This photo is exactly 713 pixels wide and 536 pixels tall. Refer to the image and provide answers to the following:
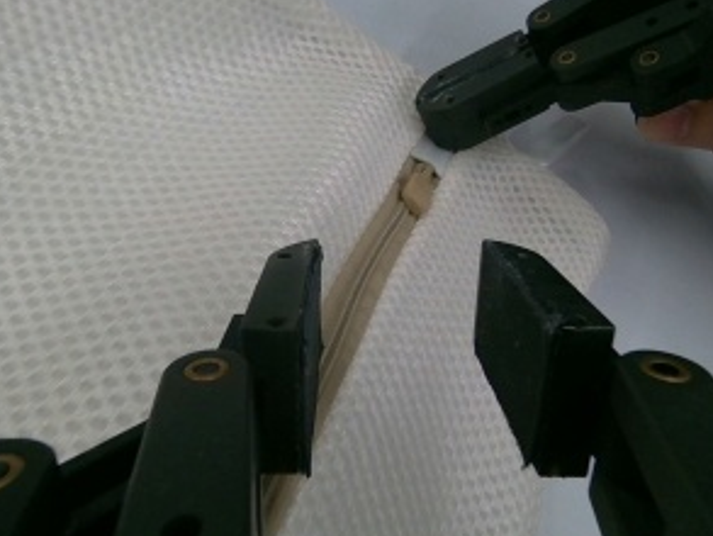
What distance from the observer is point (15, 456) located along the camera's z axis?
0.191 ft

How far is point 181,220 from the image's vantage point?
0.147m

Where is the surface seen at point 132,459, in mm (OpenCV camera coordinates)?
(-30, 26, 70)

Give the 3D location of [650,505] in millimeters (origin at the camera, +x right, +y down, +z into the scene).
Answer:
(38, 31, 68)

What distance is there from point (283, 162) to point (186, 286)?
5.2 centimetres

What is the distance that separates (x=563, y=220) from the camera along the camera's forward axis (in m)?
0.194

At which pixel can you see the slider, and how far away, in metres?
(417, 183), 0.179 metres

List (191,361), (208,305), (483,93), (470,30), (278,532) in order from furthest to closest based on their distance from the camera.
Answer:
(470,30) → (483,93) → (208,305) → (278,532) → (191,361)

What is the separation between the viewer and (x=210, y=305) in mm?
132

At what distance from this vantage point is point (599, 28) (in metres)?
0.169

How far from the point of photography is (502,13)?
0.243 meters

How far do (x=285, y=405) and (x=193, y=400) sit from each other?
0.59 inches

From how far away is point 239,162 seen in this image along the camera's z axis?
0.527 feet

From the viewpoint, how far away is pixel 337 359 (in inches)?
5.74

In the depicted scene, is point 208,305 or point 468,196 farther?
point 468,196

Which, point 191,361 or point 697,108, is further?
point 697,108

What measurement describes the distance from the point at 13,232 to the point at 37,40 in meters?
0.057

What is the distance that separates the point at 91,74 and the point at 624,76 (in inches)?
6.19

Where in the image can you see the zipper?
(368, 264)
